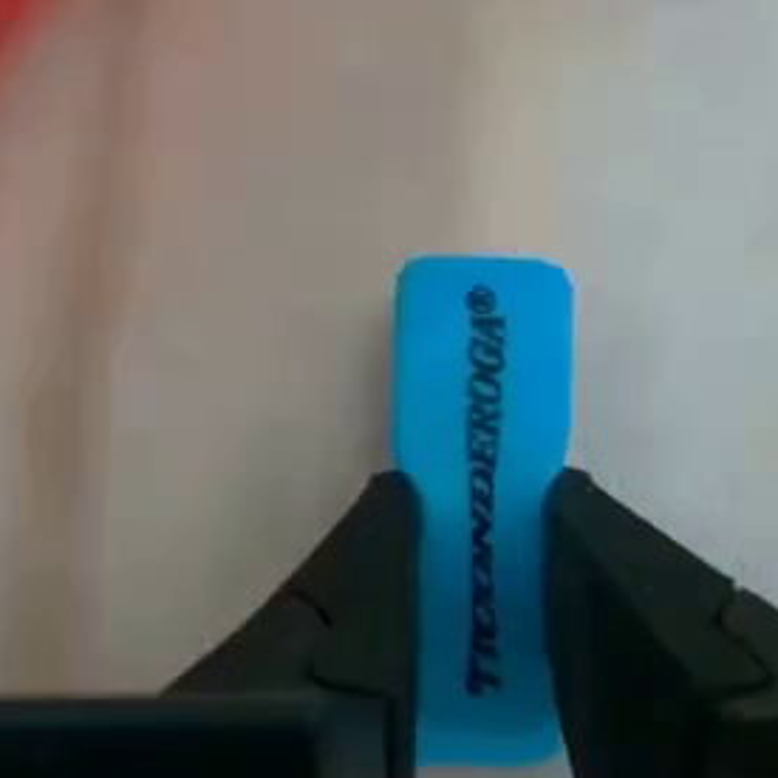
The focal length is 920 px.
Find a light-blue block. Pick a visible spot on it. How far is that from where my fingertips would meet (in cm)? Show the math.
Where the fingertips would meet: pixel (475, 510), depth ≈ 10.9 cm
Light-blue block: pixel (482, 377), depth ≈ 9.9 cm
Forward = object depth − fingertip depth = 9.9 − 10.9 = -1.0 cm
Right of the fingertips ≈ 0.0 cm
Down from the fingertips ≈ -1.6 cm
Distance = √(forward² + right² + down²) = √((-1.0)² + 0.0² + (-1.6)²) = 1.9 cm
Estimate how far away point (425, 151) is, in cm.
12.4
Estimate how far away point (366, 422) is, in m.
0.12
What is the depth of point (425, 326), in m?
0.10
